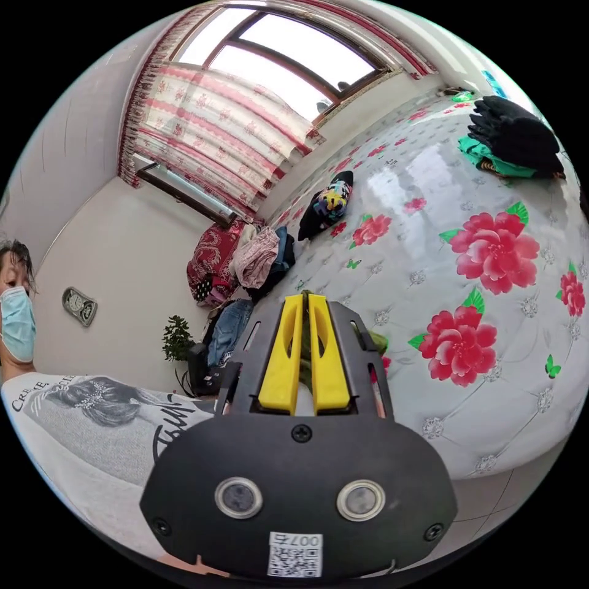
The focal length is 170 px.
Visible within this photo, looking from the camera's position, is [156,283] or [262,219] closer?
[156,283]

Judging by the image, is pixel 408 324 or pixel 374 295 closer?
pixel 408 324

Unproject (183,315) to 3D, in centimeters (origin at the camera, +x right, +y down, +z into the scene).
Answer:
(-154.0, 18.0, 208.1)

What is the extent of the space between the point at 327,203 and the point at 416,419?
0.86m

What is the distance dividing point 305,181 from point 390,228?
6.005 feet

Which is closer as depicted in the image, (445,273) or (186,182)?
(445,273)

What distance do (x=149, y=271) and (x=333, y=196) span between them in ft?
8.06

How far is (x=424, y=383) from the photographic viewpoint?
0.817 ft

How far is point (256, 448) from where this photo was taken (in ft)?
0.13

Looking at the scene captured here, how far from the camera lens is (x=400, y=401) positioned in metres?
0.27

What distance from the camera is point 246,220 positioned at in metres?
2.33

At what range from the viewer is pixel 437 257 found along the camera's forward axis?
335 mm

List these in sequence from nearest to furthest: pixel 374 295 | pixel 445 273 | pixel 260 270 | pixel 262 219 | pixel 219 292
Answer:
pixel 445 273, pixel 374 295, pixel 260 270, pixel 219 292, pixel 262 219

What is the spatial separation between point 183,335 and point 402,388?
6.474ft

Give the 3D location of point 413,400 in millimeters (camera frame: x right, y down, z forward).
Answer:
(223, 186, 247)

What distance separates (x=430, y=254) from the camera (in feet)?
1.17

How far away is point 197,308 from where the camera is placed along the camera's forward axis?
7.342ft

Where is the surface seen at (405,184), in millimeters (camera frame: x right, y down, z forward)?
(459, -491, 535)

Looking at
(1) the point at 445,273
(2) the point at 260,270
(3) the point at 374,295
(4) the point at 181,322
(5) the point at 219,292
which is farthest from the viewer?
(5) the point at 219,292

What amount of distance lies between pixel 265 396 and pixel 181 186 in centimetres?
293.0

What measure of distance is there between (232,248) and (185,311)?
109.0cm

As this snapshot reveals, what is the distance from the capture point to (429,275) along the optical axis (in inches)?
13.34

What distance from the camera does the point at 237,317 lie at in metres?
1.16
